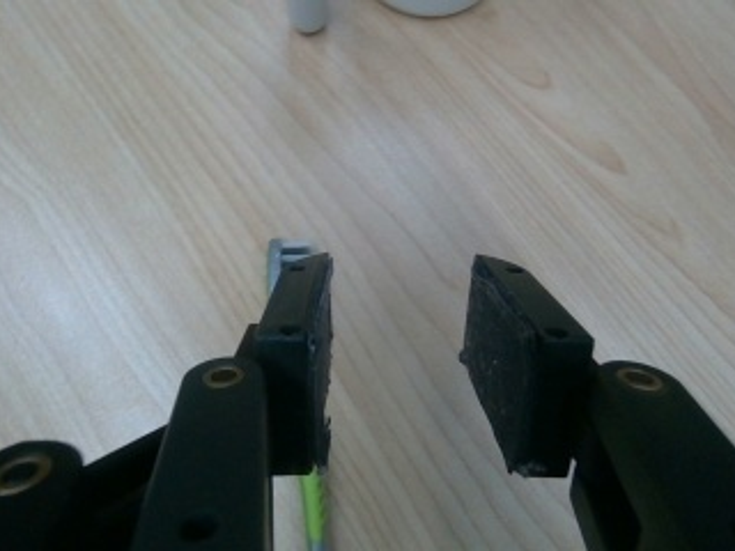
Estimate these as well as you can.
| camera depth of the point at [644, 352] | 20.2 centimetres |
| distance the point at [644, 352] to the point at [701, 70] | 13.9 centimetres |
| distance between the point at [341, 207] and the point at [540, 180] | 8.6 centimetres |
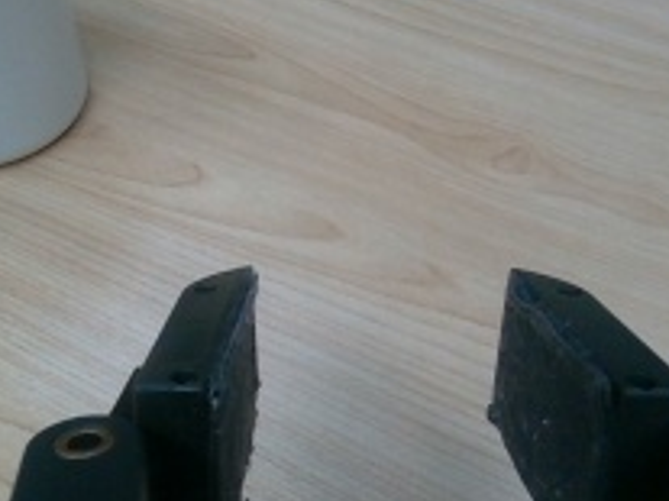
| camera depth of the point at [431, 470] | 17.4 centimetres |
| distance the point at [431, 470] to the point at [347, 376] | 3.3 centimetres |
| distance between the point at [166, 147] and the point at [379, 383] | 11.1 centimetres |
